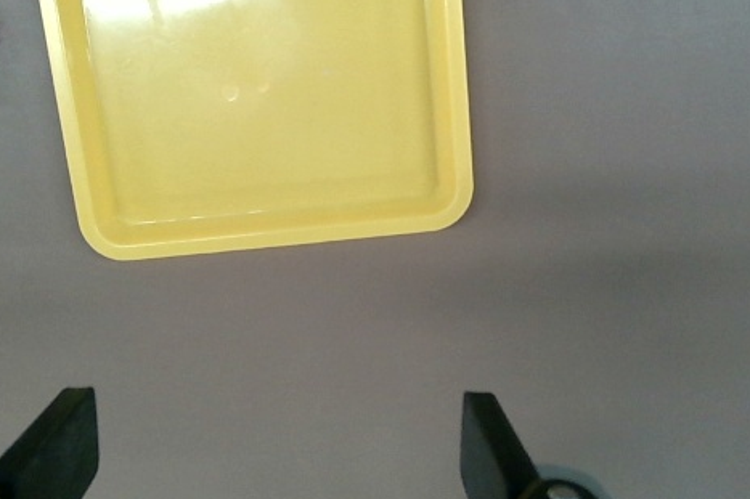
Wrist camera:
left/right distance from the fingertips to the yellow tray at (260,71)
I'd say 4.2 cm left.
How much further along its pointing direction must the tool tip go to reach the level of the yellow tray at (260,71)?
Something like 38.4 cm.
